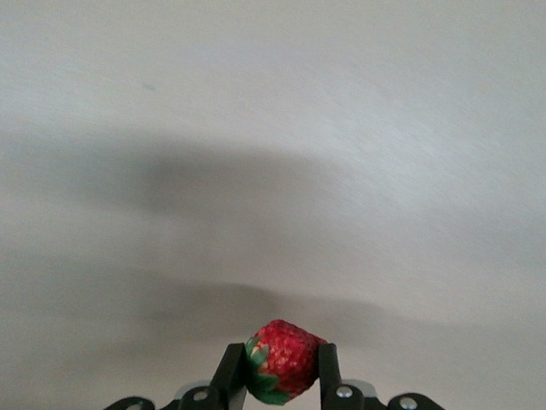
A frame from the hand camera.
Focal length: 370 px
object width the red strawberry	3.0 cm
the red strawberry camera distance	13.9 cm
